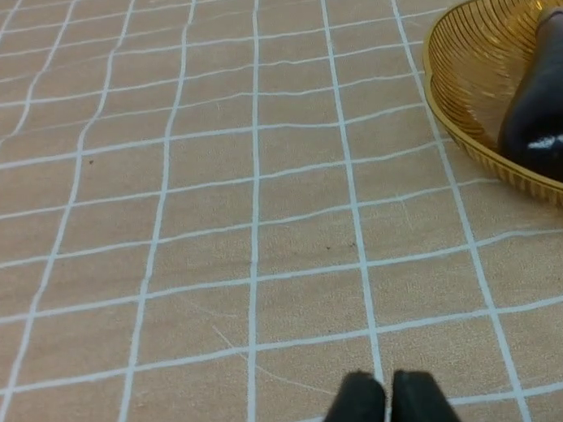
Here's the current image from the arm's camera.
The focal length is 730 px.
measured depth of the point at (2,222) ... 0.378 m.
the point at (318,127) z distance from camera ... 0.397 m.
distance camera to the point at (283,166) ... 0.374 m.
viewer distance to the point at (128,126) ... 0.428 m.
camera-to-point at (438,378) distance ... 0.254 m.
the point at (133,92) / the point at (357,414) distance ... 0.387 m.
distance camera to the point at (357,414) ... 0.096 m.
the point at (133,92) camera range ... 0.458 m.
